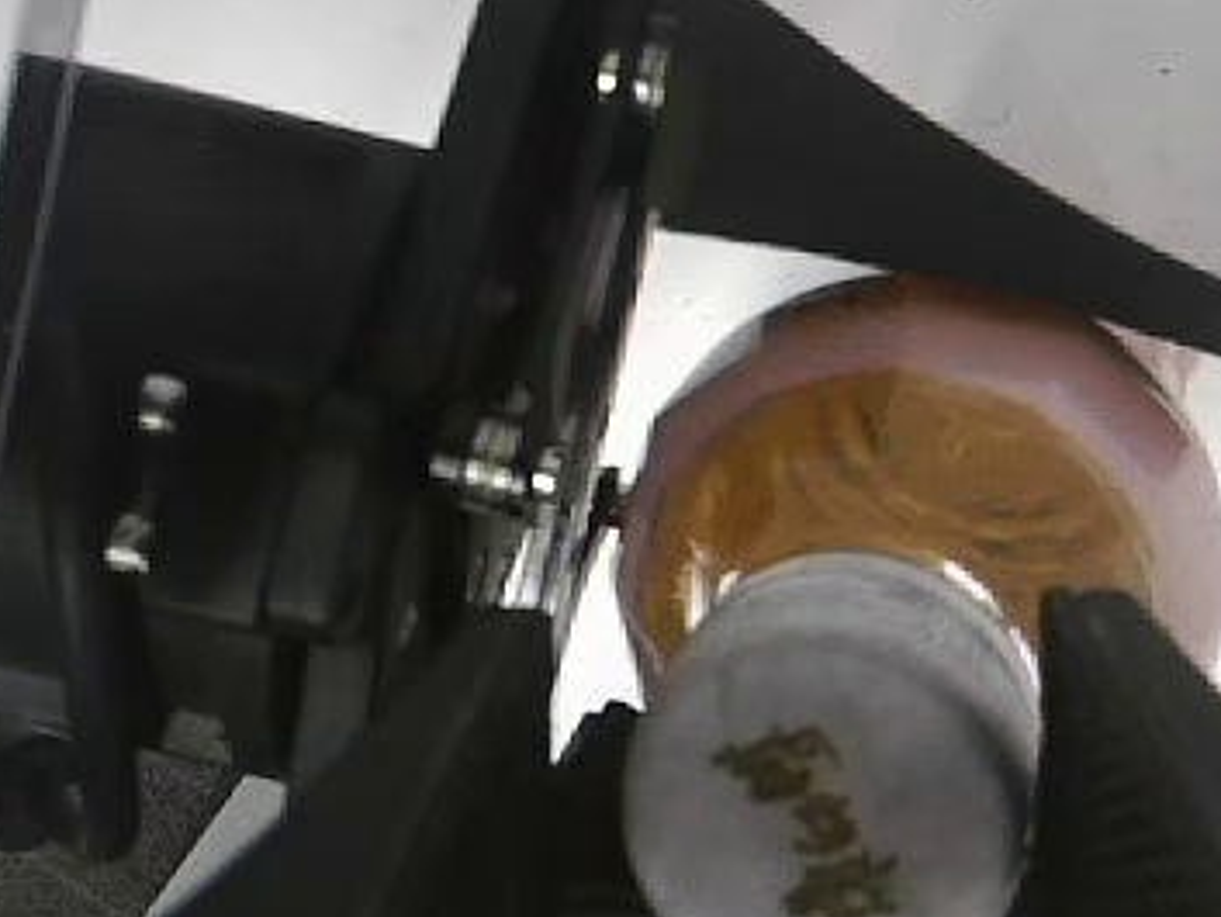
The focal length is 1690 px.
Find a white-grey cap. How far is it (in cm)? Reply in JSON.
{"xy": [831, 749], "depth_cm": 11.4}
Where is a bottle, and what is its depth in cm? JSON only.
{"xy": [911, 455], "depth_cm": 15.2}
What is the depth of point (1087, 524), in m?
0.153
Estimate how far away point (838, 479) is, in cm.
15.2
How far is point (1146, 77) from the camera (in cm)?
31.6
